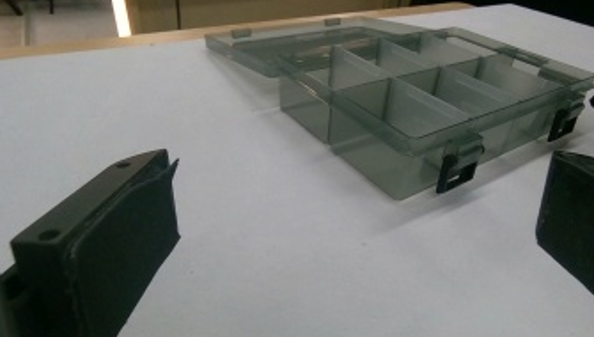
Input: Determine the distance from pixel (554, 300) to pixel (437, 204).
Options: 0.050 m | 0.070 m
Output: 0.070 m
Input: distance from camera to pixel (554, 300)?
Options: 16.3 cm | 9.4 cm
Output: 16.3 cm
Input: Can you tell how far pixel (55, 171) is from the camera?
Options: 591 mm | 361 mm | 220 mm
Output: 220 mm
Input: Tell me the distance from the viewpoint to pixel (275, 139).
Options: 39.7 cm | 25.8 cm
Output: 25.8 cm
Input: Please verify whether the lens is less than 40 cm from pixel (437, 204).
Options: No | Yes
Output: Yes
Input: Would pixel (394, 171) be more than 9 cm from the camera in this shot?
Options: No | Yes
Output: Yes
